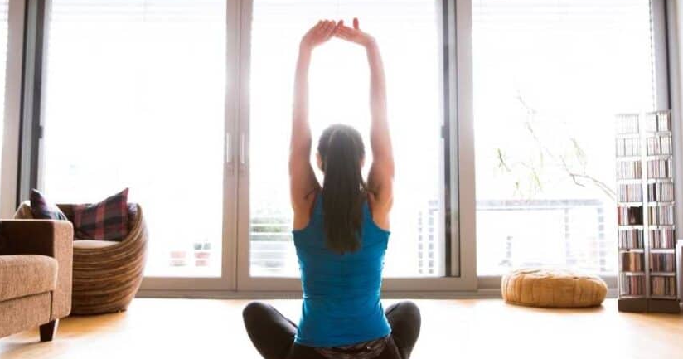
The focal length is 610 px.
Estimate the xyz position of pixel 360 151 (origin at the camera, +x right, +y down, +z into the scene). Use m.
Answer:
(0.05, -0.08, 1.73)

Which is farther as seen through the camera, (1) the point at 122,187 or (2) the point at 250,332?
(1) the point at 122,187

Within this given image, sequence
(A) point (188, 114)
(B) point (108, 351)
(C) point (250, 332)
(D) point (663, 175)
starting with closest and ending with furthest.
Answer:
(C) point (250, 332)
(B) point (108, 351)
(D) point (663, 175)
(A) point (188, 114)

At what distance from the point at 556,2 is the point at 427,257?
93.1 inches

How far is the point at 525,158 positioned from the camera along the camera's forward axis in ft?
16.4

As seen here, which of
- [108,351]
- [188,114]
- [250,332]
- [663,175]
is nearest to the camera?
[250,332]

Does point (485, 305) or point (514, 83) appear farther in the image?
point (514, 83)

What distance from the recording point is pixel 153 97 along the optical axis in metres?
4.87

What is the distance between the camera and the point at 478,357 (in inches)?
99.9

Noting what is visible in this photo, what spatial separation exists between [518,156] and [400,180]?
0.99 metres

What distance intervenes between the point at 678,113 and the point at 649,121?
970 millimetres

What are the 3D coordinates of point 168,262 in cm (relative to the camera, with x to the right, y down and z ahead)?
(-135, 65, 473)

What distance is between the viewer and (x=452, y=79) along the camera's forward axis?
193 inches

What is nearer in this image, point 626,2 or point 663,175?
point 663,175

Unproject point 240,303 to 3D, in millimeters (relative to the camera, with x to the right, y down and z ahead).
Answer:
(-720, 882, 4338)

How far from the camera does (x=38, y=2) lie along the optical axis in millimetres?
4827

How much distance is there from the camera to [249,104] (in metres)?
4.75

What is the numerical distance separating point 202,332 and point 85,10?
10.3 feet

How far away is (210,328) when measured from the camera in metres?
3.24

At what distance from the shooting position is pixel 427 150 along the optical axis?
4.92 metres

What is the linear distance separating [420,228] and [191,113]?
2.06m

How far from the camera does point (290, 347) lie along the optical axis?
1859mm

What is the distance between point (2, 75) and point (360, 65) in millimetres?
2913
